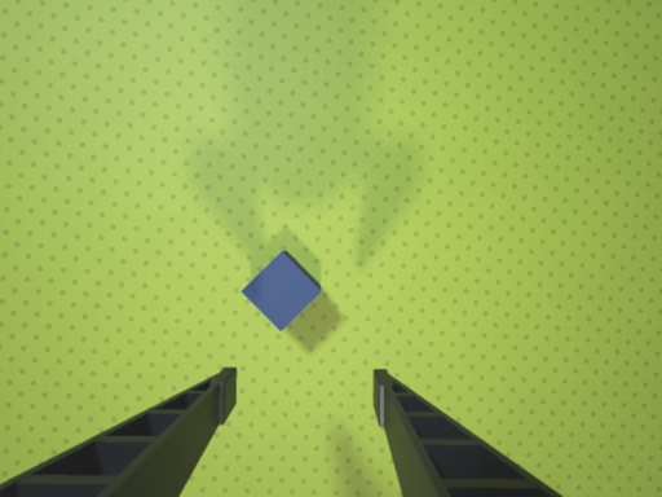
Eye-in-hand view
Which is the more faraway one, the cube located at (282, 290) or the spot at pixel (591, 407)? -> the spot at pixel (591, 407)
distance from camera to the spot at pixel (468, 189)? -> 26 centimetres
Give the depth of the spot at pixel (631, 114) relative to the camera. -> 27 centimetres
How far away from the viewer does the spot at pixel (338, 119) sit? -> 25 centimetres
